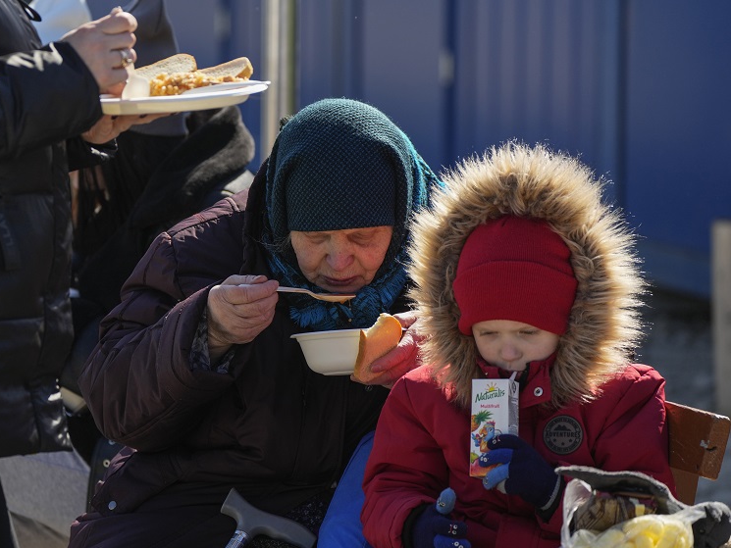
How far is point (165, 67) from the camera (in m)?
5.926
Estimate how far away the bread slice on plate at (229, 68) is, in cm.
590.2
